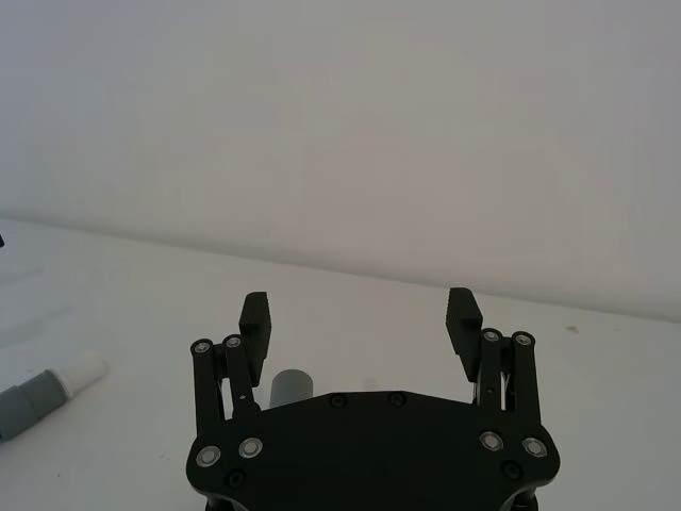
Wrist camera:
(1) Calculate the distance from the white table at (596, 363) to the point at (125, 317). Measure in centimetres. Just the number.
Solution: 42.4
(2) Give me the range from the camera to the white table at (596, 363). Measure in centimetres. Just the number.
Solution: 35.6
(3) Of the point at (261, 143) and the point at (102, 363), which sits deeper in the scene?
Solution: point at (261, 143)
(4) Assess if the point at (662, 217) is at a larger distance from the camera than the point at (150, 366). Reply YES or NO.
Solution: YES
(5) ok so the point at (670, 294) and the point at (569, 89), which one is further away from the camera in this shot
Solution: point at (670, 294)
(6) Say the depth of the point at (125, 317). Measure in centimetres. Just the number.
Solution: 39.1
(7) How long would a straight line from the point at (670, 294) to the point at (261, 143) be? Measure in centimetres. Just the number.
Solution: 46.7
